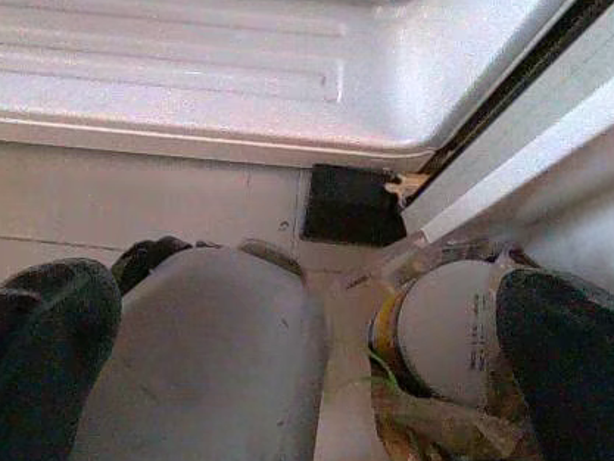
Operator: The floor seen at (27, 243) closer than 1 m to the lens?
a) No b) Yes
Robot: b
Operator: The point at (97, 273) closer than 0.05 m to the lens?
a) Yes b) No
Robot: b
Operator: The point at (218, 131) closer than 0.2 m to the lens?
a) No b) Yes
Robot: a
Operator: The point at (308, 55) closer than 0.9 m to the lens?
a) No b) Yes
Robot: b
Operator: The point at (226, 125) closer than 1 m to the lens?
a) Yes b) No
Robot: a
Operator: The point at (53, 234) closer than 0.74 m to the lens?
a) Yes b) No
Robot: a
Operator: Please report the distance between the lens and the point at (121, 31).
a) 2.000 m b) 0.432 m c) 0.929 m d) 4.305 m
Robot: b
